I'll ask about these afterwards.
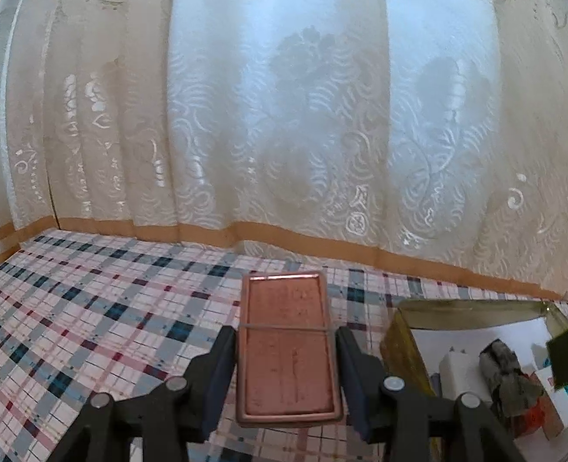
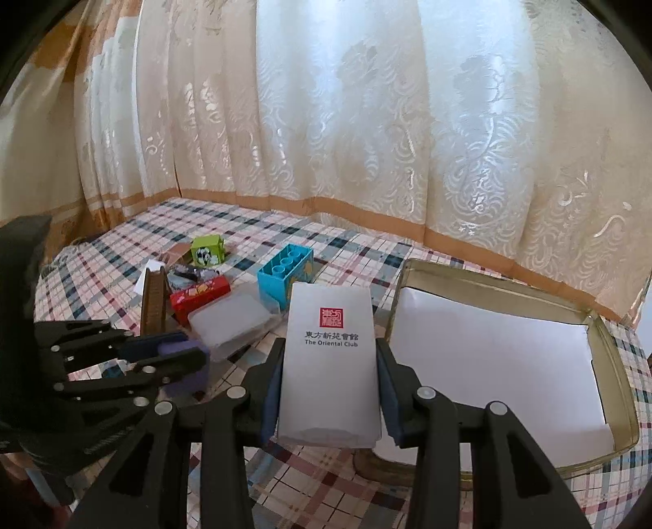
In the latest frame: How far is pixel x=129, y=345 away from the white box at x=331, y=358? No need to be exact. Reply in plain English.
A straight line from pixel x=129, y=345 to the white box at x=331, y=358 would be 137 millimeters long.
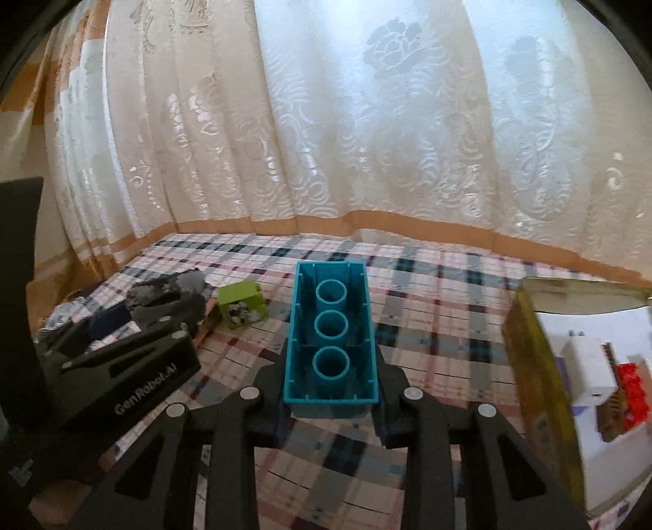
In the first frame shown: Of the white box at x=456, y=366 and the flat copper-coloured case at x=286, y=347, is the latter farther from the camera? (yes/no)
No
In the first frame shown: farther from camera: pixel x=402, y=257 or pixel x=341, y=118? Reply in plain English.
Of pixel x=402, y=257 and pixel x=341, y=118, the one sitting further away is pixel x=402, y=257.
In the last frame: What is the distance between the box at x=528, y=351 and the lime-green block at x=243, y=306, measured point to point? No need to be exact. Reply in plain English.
Taking depth into account, the box at x=528, y=351 and the lime-green block at x=243, y=306 are 238 millimeters apart.
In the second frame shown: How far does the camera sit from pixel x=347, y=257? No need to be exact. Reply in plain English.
Along the camera's viewing axis, pixel x=347, y=257 is 333 millimeters out.
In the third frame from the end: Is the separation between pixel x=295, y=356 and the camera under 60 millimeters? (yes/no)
No
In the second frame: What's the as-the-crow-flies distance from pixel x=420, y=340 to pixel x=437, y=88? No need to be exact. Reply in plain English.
The 3D distance between pixel x=420, y=340 and pixel x=437, y=88 comes to 301 millimeters.
